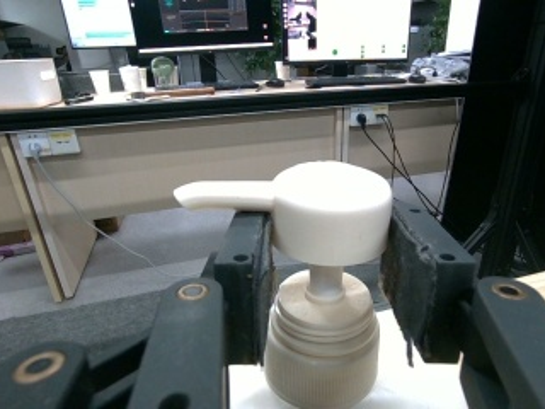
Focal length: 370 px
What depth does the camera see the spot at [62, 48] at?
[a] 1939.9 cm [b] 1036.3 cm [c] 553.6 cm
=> c
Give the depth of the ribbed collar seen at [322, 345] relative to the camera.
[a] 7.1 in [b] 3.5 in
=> b
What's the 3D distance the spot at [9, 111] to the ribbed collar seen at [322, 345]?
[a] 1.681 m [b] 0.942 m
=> b
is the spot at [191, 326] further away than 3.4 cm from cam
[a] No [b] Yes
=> b
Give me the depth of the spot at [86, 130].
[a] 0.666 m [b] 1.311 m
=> b
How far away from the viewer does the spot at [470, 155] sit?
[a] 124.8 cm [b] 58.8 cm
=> a
